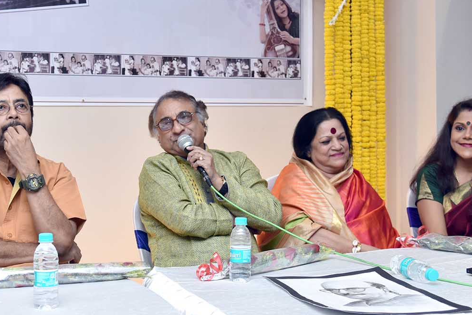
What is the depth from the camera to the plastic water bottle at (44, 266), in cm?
166.4
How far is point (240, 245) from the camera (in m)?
1.919
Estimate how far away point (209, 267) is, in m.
1.961
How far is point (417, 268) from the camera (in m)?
1.924
